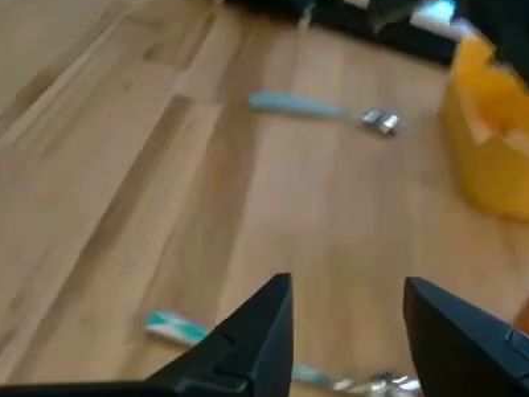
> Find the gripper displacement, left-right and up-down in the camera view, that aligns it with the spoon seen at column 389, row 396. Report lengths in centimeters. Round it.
Right: 3 centimeters, down: 13 centimeters
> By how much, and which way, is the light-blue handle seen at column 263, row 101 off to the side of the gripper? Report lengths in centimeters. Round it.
Left: 6 centimeters
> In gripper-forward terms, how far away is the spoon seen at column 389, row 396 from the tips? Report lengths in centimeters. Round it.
10 centimeters
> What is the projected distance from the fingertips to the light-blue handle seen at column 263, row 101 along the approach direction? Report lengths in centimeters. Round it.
32 centimeters
